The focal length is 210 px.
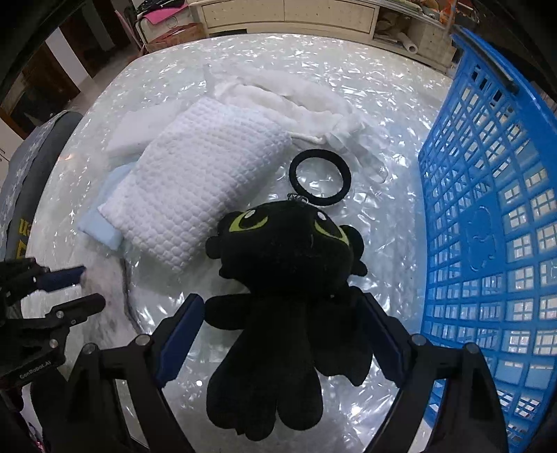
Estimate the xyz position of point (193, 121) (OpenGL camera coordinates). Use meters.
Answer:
(-0.064, 0.085, -0.131)

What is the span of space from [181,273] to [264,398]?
9.9 centimetres

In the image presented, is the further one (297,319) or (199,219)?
(199,219)

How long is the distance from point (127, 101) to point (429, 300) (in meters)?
0.42

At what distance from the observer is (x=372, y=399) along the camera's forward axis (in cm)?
10.5

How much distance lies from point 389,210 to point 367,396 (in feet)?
0.44

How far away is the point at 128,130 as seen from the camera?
0.16 meters

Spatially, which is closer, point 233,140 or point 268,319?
point 268,319

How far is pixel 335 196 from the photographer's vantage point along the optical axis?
5.62 inches

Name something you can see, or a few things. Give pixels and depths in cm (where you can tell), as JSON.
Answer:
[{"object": "blue plastic lattice basket", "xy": [487, 244]}, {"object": "black plush dragon toy", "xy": [279, 296], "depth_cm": 10.2}]

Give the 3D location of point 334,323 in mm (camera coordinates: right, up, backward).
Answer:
(28, -45, -102)

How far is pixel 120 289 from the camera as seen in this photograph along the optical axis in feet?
0.44

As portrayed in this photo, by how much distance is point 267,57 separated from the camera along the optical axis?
208mm

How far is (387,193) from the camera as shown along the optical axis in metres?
0.14

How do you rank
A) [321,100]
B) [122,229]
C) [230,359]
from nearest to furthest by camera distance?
[230,359], [122,229], [321,100]

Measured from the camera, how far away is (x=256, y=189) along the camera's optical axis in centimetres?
14.4

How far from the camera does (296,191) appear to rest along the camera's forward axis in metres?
0.15

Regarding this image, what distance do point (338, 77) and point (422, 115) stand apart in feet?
0.34
